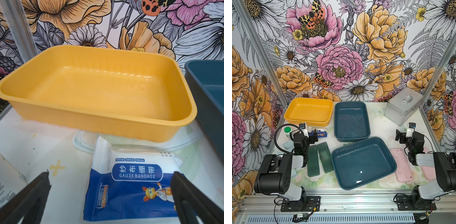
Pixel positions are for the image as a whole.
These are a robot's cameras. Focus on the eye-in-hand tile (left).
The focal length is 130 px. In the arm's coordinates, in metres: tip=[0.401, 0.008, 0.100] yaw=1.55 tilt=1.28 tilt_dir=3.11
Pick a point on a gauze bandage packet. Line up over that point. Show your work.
Gauze bandage packet: at (130, 185)
Going straight down, the gripper lands at: (109, 203)
Offset right in the image: about 0.025 m
Offset up in the image: about 0.016 m
Image right, in the arm's axes = (cos(yaw), sin(yaw)) = (cos(1.55), sin(1.55)) = (0.021, 1.000)
Image up, in the arm's axes = (-sin(yaw), cos(yaw)) = (-1.000, 0.021)
Move = offset right * image right + offset up * image up = 0.025 * (0.021, 1.000) + 0.016 * (-1.000, 0.021) = (-0.015, 0.025) m
New position = tip + move = (0.401, 0.008) + (-0.015, 0.025) = (0.386, 0.033) m
Distance to move = sqrt((-0.015)^2 + 0.025^2) = 0.029 m
Already lined up (within 0.02 m)? 0.029 >= 0.02, so no
